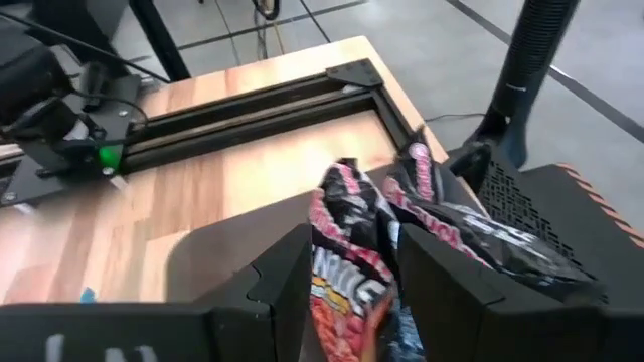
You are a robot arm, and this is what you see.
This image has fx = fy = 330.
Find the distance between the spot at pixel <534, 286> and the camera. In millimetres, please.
145 millimetres
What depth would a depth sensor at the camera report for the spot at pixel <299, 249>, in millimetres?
82 millimetres
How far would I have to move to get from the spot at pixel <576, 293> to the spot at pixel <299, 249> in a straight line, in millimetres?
134 millimetres
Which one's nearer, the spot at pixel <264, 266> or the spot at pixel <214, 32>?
the spot at pixel <264, 266>
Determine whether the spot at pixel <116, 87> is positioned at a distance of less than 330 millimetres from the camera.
no
